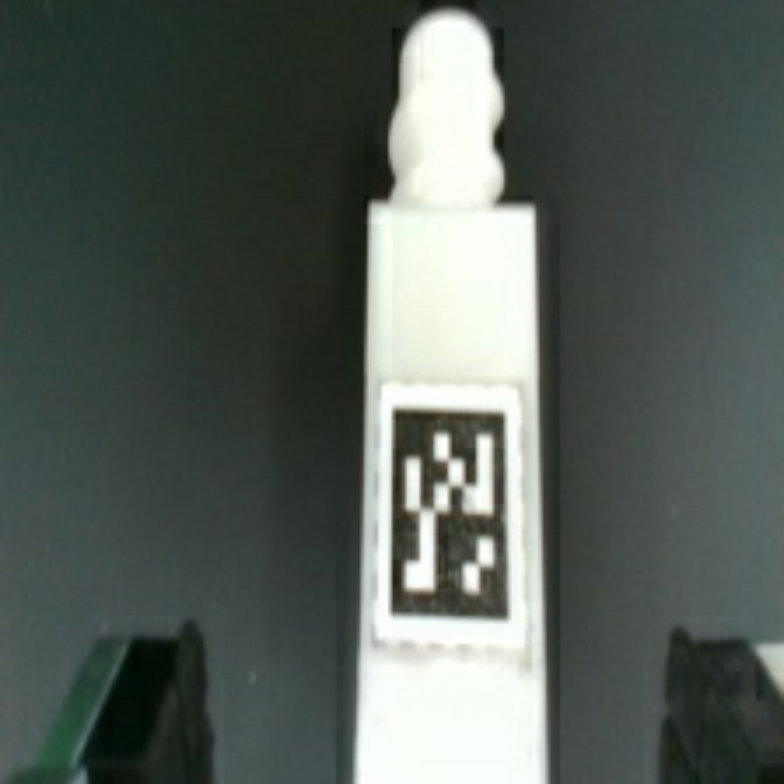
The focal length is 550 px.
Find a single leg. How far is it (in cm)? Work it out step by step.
Position in the image: (456, 386)
Endpoints: (365, 397), (537, 397)
Apparent size = 537 - 365 = 172 px
True size ~ 3.0 cm
Distance = focal length * true size / apparent size = 550 * 3.0 / 172 = 9.6 cm
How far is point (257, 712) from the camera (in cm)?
11.8
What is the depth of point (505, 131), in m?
0.138
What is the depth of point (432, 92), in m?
0.112
